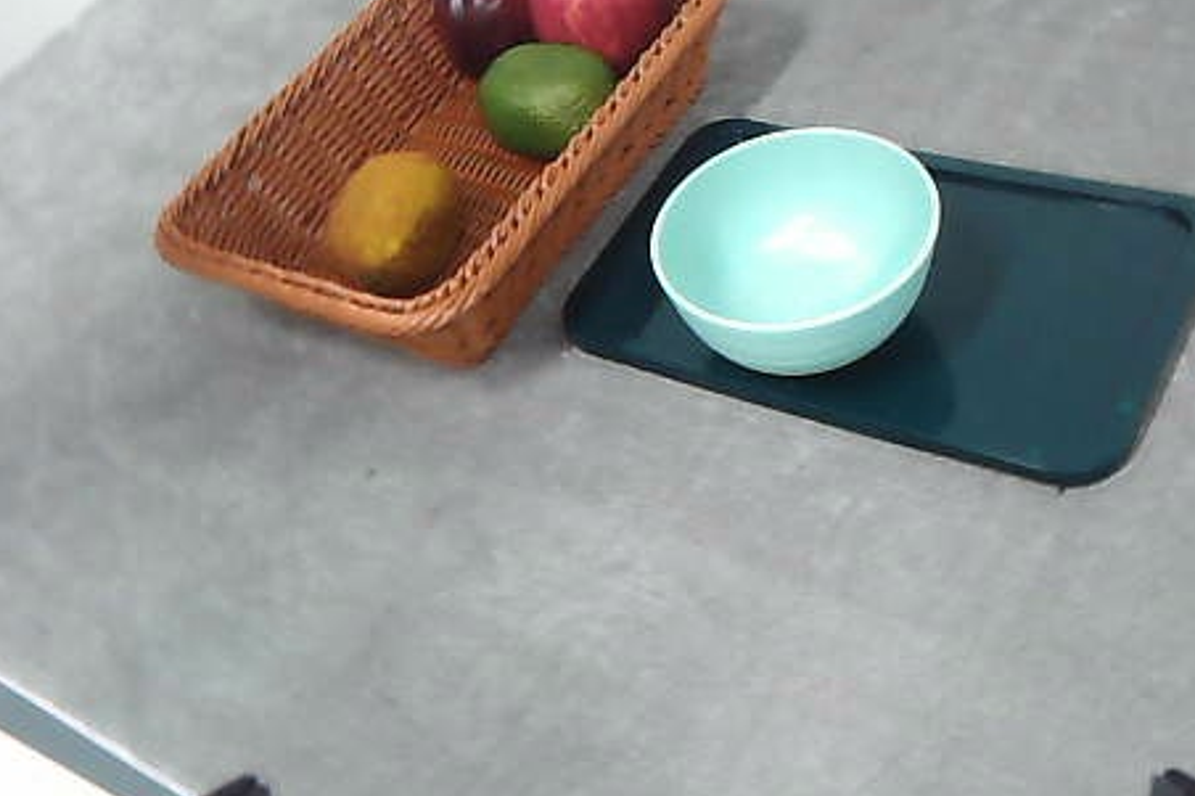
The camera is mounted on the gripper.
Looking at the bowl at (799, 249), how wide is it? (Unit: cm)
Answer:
about 12.2 cm
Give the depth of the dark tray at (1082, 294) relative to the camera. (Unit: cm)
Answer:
about 50.9 cm
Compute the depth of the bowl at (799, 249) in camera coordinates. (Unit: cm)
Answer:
about 54.1 cm
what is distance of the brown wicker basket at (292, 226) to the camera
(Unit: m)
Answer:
about 0.617 m
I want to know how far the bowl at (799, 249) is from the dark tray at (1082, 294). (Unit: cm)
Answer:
about 12.5 cm
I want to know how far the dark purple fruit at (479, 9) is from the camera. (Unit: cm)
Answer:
about 62.5 cm
